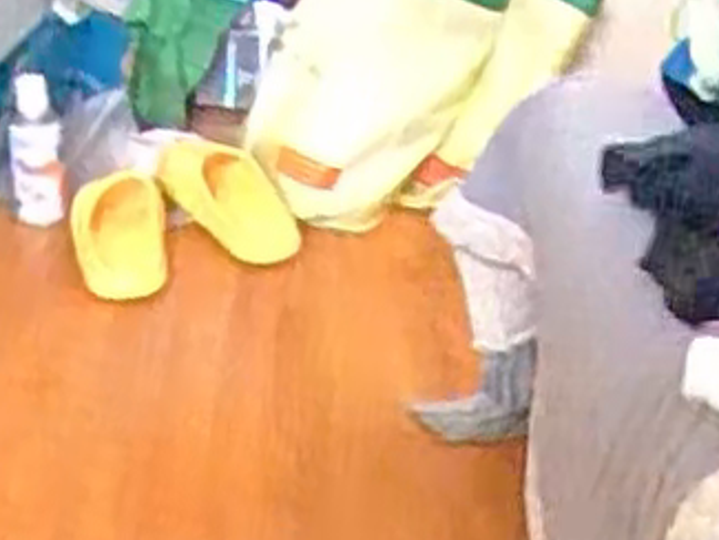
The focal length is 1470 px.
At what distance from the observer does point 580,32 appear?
1792 millimetres

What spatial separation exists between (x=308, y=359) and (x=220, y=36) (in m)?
0.872

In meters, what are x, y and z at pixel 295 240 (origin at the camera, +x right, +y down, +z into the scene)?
(-0.084, -0.040, 1.955)

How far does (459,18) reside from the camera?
74.40 inches

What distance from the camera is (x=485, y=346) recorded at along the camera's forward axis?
1.447 metres

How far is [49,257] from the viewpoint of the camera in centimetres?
188.9

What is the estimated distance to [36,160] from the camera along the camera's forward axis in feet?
6.194

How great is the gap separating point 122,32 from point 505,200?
1143 mm

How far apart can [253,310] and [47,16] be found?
790mm

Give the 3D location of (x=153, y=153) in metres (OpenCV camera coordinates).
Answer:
(-0.278, -0.158, 2.021)

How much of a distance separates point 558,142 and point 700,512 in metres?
0.453

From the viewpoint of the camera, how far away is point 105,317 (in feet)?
5.989

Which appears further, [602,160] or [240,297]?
[240,297]

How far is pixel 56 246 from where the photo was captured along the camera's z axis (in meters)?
1.896

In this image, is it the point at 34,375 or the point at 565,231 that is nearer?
the point at 565,231

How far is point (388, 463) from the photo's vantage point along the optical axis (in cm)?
159.0

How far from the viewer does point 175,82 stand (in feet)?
7.741

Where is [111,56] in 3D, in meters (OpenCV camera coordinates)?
(-0.380, -0.329, 2.299)

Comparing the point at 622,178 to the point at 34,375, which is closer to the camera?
the point at 622,178

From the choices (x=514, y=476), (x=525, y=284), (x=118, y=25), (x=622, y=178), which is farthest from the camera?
(x=118, y=25)

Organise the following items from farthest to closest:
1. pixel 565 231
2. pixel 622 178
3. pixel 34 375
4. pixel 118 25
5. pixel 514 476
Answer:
1. pixel 118 25
2. pixel 34 375
3. pixel 514 476
4. pixel 565 231
5. pixel 622 178

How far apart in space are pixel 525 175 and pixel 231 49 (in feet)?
4.085

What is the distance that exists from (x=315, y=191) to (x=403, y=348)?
0.456 metres
